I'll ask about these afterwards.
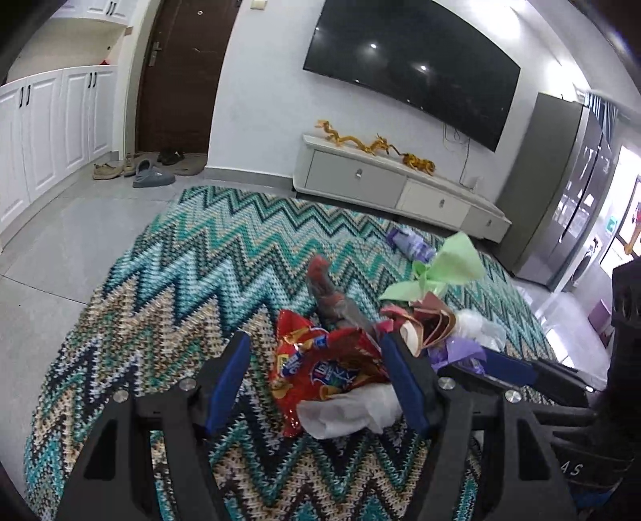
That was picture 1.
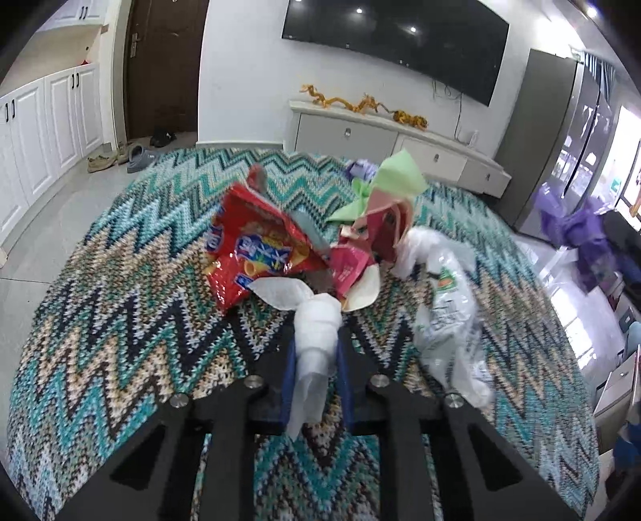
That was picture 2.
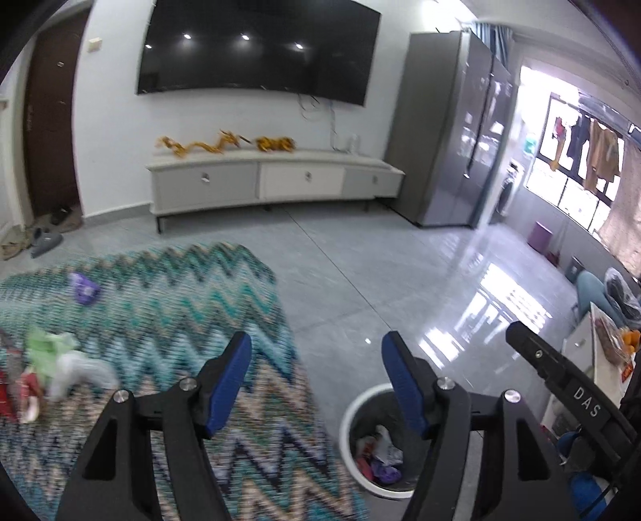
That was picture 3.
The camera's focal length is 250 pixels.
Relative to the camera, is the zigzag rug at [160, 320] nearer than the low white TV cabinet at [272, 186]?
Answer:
yes
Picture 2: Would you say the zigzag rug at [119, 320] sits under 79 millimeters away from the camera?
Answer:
no
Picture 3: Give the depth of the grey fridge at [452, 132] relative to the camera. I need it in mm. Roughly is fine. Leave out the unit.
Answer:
1386
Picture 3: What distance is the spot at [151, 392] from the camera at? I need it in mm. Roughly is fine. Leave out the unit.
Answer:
175
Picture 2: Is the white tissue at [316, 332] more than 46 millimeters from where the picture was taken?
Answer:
yes
